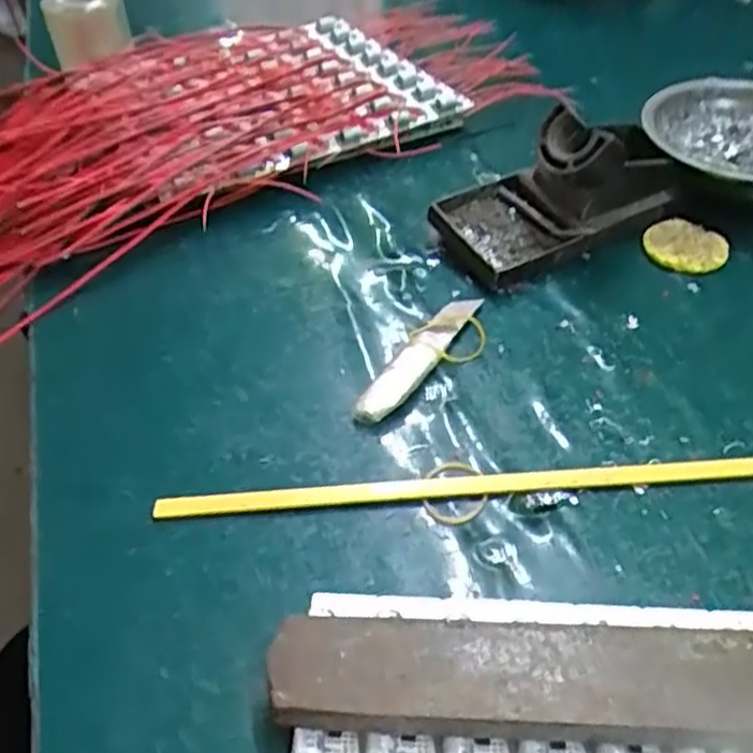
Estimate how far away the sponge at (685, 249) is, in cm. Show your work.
Opposite edges: (644, 232), (726, 262)
Physical size: about 5.2 cm
Apparent size = sqrt((726 - 644)^2 + (262 - 232)^2) = 87 px
Focal length: about 780 px
Distance = focal length * physical size / apparent size = 780 * 5.2 / 87 = 46.6 cm
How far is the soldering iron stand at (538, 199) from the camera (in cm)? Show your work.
Opposite edges: (464, 270), (642, 132)
Physical size: about 13.4 cm
Apparent size = sqrt((642 - 464)^2 + (270 - 132)^2) = 225 px
Distance = focal length * physical size / apparent size = 780 * 13.4 / 225 = 46.5 cm
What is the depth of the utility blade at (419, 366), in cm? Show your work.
Opposite edges: (476, 298), (358, 423)
Physical size: about 8.8 cm
Apparent size = sqrt((476 - 358)^2 + (423 - 298)^2) = 172 px
Distance = focal length * physical size / apparent size = 780 * 8.8 / 172 = 39.9 cm
